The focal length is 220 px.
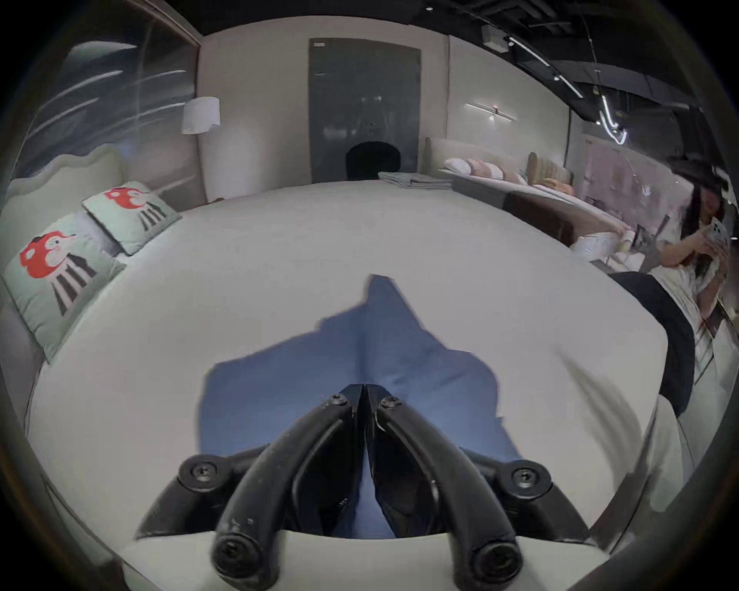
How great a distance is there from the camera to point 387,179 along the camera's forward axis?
1.11m

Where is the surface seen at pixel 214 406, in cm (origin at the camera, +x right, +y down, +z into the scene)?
(-14.1, 10.1, 14.9)

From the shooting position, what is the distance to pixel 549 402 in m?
0.15

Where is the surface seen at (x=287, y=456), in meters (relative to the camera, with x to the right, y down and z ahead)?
(-0.026, 0.050, 0.053)

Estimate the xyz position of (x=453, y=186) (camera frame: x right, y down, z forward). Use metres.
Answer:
(0.982, -1.276, 2.250)

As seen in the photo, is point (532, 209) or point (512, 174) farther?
point (512, 174)

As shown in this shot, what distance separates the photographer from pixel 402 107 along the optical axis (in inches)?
83.80

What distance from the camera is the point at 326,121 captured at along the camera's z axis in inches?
79.99

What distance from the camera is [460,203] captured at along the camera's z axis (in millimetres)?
768

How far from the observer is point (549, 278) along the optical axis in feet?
1.10

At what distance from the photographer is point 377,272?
13.03 inches

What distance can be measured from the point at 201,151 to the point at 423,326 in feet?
10.05

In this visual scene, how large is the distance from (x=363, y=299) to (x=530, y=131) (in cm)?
478.3

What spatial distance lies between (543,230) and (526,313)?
1.56m

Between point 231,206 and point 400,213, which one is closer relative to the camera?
point 400,213

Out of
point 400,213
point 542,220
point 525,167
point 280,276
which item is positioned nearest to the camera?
point 280,276

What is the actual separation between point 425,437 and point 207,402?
0.656 feet

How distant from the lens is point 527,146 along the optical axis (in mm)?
2719

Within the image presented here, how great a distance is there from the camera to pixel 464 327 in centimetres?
23.8

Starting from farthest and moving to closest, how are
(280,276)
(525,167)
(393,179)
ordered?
(525,167), (393,179), (280,276)

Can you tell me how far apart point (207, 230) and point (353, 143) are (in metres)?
2.45

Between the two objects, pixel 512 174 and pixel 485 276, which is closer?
pixel 485 276

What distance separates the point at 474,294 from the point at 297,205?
651 millimetres
